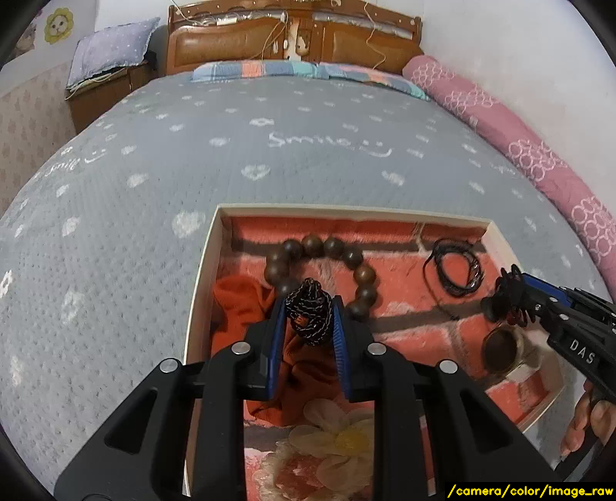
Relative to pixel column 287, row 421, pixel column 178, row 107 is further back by 43 centimeters.
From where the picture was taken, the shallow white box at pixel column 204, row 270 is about 16 centimeters away.
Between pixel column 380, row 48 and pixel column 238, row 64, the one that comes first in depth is pixel column 238, row 64.
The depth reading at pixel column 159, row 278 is 18 centimeters.
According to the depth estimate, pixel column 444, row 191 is 34 centimeters from the camera.
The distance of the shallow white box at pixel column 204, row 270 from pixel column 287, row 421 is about 12 centimeters.
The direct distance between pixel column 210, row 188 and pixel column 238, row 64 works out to 106 centimeters.
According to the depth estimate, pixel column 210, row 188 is 28 centimeters from the camera.
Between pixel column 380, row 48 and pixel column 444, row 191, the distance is 148 centimeters.
